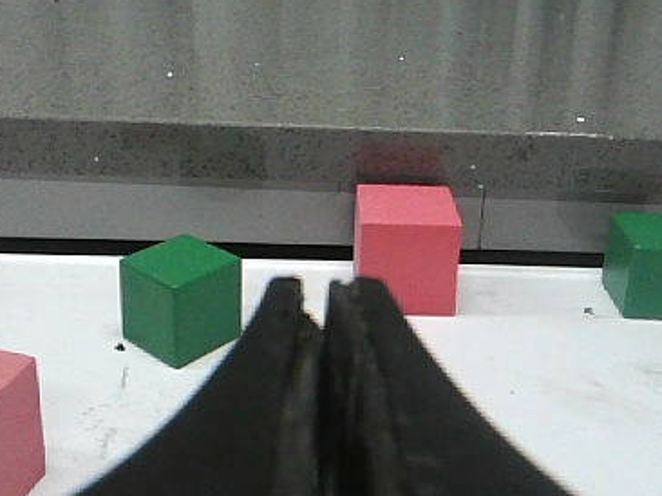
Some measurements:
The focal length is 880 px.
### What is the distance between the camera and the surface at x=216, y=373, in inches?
3.8 in from the camera.

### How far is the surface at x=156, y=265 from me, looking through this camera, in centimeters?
It's roughly 48.5 cm from the lens.

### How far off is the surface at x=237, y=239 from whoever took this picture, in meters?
0.610 m or so.

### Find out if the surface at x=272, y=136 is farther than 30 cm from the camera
Yes.

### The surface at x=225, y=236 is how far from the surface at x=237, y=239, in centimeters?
approx 0.9 cm

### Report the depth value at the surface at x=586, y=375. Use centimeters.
Maybe 49.4 cm.

